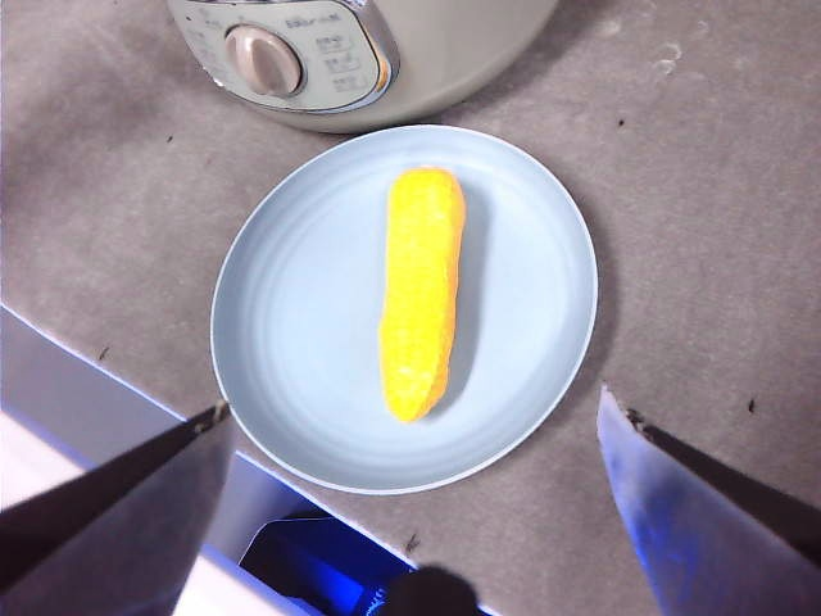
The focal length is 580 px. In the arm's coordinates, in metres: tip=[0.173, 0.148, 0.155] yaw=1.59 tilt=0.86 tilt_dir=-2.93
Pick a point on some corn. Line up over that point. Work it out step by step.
Corn: at (421, 293)
Where the gripper would land: (487, 508)
Error right in the picture ≈ -0.023 m
Error up in the picture ≈ 0.092 m
Picture right, in the arm's axes = (cos(yaw), sin(yaw)) = (cos(1.59), sin(1.59)) = (-0.019, 1.000)
Picture up, in the arm's axes = (-sin(yaw), cos(yaw)) = (-1.000, -0.019)
Move = error right × picture right + error up × picture up = -0.023 × (-0.019, 1.000) + 0.092 × (-1.000, -0.019) = (-0.092, -0.025) m
Target = tip + move = (0.173, 0.148) + (-0.092, -0.025) = (0.081, 0.123) m
Length of the move = √((-0.092)² + (-0.025)²) = 0.095 m
Lined up to begin with (within 0.02 m)? 0.095 ≥ 0.02, so no
